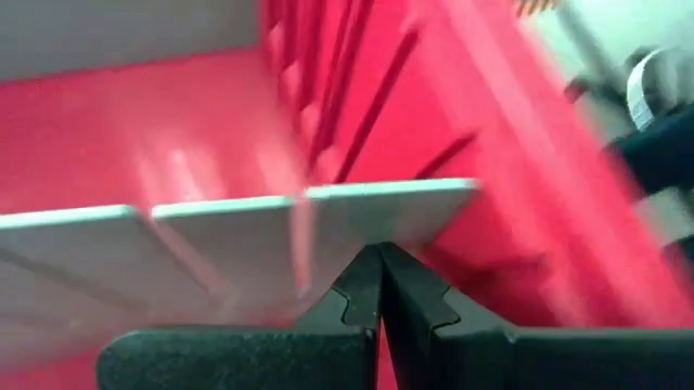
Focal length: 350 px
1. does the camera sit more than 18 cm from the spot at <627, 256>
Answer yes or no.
no
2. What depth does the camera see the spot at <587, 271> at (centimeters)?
approx. 7.5 cm
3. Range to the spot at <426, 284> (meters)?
approx. 0.075 m
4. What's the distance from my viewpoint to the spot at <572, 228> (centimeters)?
approx. 7.5 cm
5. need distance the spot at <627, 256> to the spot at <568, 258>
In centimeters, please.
approx. 1.1 cm
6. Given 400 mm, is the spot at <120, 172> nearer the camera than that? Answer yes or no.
yes
